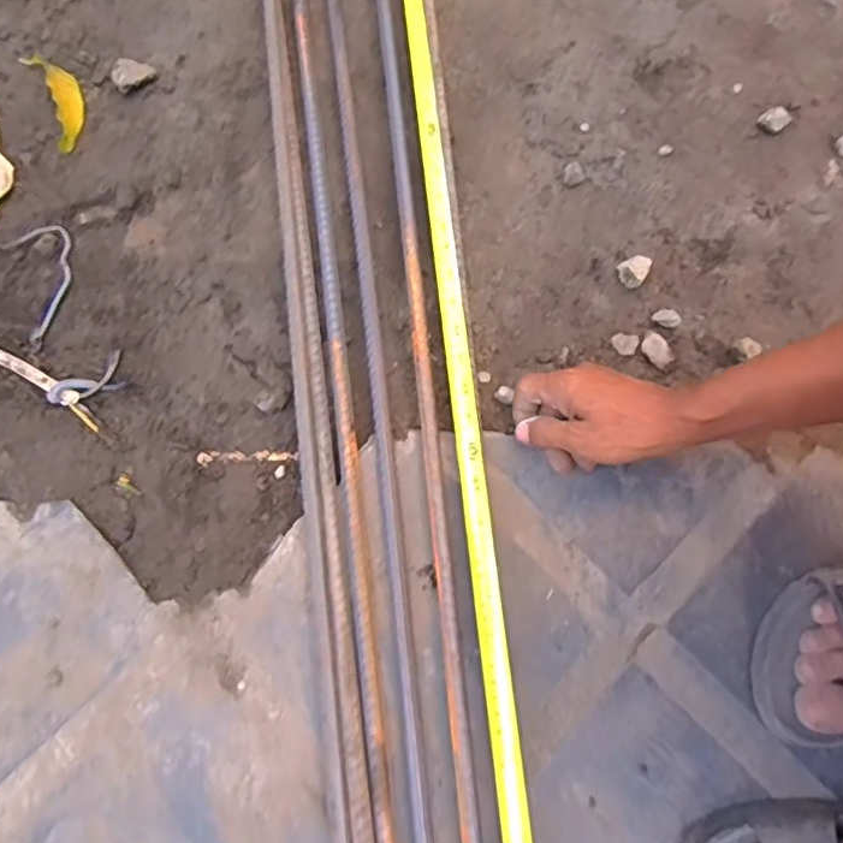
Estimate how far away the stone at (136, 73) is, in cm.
65.2
